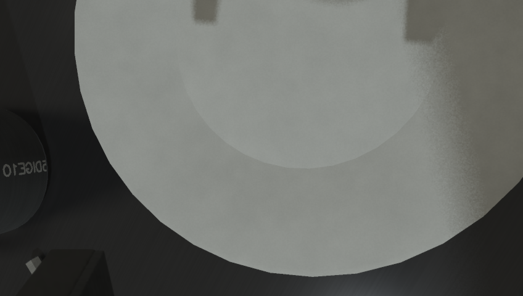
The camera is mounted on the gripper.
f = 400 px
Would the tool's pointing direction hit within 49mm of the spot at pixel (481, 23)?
no
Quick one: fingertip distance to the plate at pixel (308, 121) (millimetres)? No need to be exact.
approx. 124mm
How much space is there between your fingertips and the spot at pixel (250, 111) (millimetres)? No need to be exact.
approx. 132mm
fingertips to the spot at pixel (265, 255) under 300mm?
yes
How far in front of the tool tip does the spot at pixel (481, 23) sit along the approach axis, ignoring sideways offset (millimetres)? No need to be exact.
approx. 122mm
